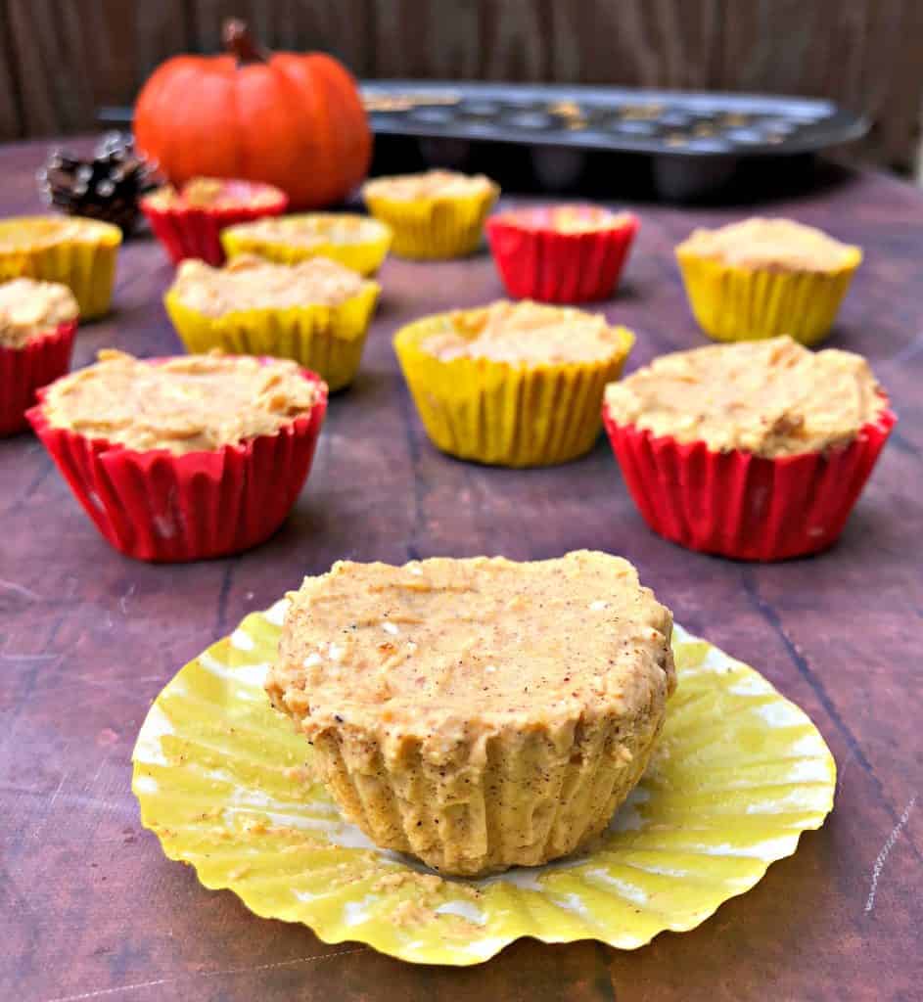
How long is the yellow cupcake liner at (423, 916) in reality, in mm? 93 millimeters
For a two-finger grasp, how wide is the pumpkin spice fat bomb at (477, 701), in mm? 43 millimeters
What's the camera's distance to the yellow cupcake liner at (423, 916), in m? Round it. 0.24 meters
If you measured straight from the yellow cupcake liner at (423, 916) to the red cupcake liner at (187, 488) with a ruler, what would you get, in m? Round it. 0.10 meters
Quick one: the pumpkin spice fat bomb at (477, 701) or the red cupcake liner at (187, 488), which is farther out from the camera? the red cupcake liner
